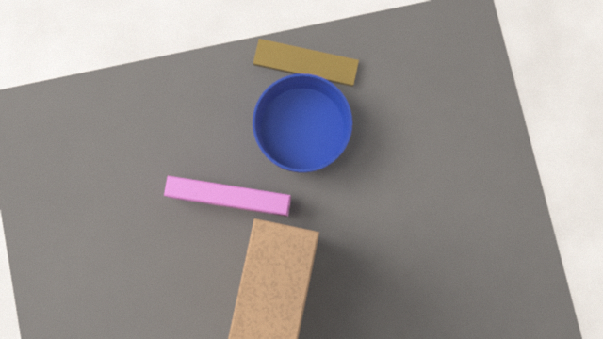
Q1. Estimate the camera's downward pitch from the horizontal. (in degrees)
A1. 83

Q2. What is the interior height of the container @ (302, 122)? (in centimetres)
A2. 2.0

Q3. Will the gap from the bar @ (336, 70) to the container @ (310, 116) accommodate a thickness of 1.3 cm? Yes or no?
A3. no

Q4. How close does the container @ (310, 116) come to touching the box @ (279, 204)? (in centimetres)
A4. 1.3

